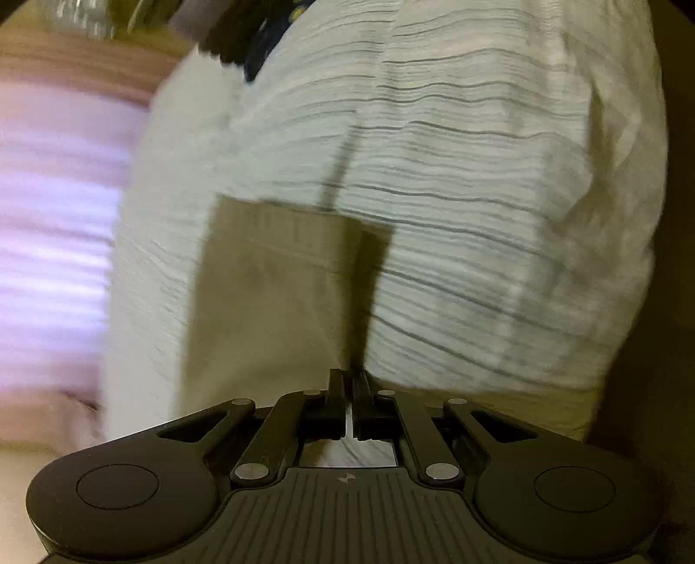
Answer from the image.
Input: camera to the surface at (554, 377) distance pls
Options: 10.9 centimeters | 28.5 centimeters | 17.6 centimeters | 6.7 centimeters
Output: 10.9 centimeters
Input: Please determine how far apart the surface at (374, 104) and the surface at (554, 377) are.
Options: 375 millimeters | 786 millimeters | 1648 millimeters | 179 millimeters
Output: 179 millimeters
